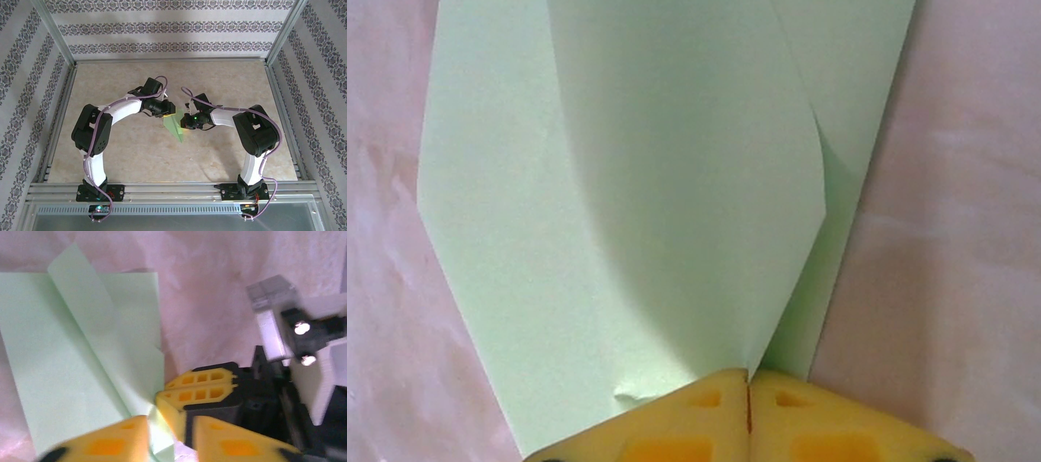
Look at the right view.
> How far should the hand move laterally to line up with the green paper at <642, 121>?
Left: 1.8 centimeters.
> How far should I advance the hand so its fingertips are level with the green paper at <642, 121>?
2.4 centimeters.
